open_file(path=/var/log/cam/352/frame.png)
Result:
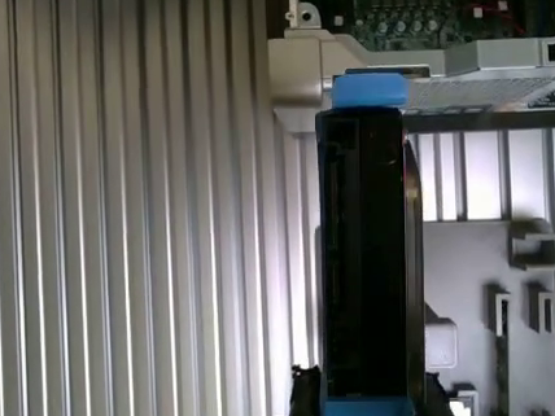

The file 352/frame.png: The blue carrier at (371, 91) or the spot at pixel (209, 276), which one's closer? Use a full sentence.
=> From the camera's viewpoint, the closer of the spot at pixel (209, 276) and the blue carrier at (371, 91) is the blue carrier at (371, 91).
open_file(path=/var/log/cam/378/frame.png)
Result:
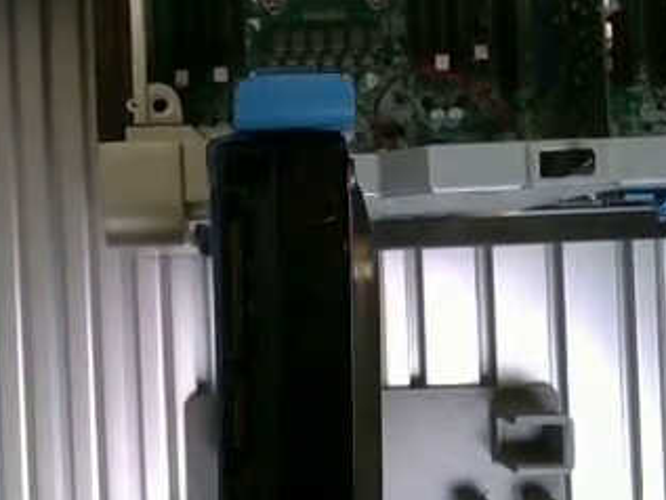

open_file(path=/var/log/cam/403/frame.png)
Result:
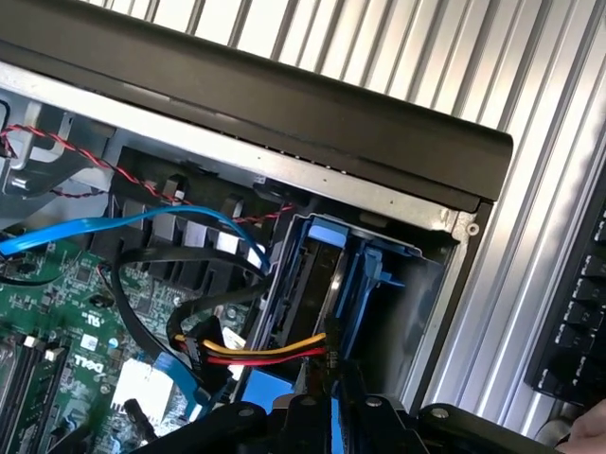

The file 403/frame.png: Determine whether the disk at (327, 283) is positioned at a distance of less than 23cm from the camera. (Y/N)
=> Y.
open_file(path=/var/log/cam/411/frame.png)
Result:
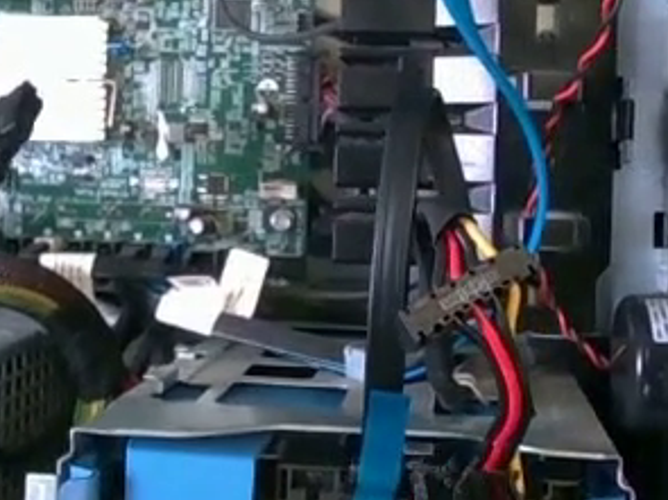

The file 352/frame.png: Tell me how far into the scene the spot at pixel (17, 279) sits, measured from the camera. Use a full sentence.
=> Relative to the camera, the spot at pixel (17, 279) sits at a depth of 48.3cm.
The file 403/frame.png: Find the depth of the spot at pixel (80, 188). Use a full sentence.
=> Along the camera's viewing axis, the spot at pixel (80, 188) is 24.6cm out.
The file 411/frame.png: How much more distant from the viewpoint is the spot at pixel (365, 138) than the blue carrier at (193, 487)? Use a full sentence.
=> The front-to-back separation from the blue carrier at (193, 487) back to the spot at pixel (365, 138) is 5.2cm.
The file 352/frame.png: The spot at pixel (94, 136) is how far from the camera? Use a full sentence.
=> The spot at pixel (94, 136) lies at roughly 47.2cm from the camera.
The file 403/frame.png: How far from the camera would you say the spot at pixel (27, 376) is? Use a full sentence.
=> Looking through the camera, the spot at pixel (27, 376) is about 31.0cm away.
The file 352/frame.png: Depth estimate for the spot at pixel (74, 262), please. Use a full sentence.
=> The distance from the camera to the spot at pixel (74, 262) is 47.5cm.
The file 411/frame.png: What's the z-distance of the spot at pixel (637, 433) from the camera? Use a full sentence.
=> The spot at pixel (637, 433) is at a depth of 19.0cm.
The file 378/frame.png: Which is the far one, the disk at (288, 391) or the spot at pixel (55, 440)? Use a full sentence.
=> Between the disk at (288, 391) and the spot at pixel (55, 440), the more distant from the lens is the spot at pixel (55, 440).
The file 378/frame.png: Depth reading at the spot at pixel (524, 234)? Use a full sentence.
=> From the lens, the spot at pixel (524, 234) is about 45.4cm away.
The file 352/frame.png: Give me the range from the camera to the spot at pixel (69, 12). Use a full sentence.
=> The camera's distance to the spot at pixel (69, 12) comes out to 47.5cm.
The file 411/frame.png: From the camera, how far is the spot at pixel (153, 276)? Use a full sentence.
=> From the look of it, the spot at pixel (153, 276) is 27.1cm from the camera.
